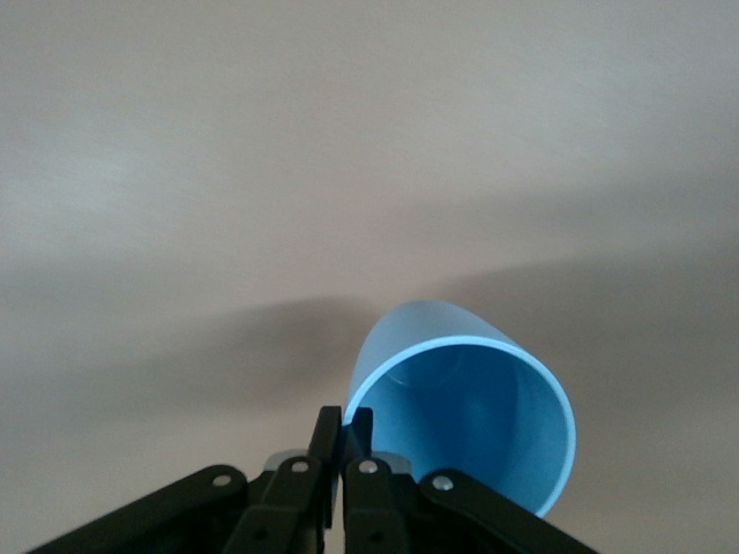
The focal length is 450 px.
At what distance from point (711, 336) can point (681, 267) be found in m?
0.066

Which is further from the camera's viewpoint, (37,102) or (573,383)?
(573,383)

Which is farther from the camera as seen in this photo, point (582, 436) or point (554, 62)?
point (582, 436)

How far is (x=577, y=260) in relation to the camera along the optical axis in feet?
1.108

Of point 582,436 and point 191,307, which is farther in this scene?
point 582,436

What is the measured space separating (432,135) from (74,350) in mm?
296

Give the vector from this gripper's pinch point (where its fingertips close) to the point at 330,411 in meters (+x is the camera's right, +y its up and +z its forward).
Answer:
(-0.005, 0.017, -0.007)

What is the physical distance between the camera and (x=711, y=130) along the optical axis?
325 millimetres

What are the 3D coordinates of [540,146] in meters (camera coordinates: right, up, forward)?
(0.120, 0.097, 0.318)

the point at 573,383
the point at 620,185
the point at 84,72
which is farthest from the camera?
the point at 573,383

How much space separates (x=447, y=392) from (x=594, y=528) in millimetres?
253

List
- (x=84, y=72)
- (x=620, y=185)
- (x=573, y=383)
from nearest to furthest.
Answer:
(x=84, y=72), (x=620, y=185), (x=573, y=383)

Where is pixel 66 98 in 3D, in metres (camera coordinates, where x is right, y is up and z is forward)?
(-0.197, 0.118, 0.285)

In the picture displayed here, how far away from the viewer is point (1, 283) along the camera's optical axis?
303 mm

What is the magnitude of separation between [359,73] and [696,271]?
0.297 m

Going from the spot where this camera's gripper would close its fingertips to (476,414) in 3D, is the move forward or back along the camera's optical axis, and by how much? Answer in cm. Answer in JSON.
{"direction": "forward", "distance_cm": 5.3}

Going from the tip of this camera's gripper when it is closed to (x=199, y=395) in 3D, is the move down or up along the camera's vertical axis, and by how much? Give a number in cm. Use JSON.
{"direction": "down", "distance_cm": 2.2}

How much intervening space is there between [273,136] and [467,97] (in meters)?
0.136

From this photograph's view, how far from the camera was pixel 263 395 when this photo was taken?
0.336 meters

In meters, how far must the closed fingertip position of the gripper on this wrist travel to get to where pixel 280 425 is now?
0.194

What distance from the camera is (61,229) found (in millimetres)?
300

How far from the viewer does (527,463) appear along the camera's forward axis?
0.166 meters

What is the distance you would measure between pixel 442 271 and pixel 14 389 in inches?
12.60

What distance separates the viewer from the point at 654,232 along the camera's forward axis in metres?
0.338

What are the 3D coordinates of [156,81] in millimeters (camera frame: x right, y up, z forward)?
(-141, 130, 288)

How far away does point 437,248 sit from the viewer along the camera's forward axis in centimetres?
32.6

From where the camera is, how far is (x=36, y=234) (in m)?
0.299
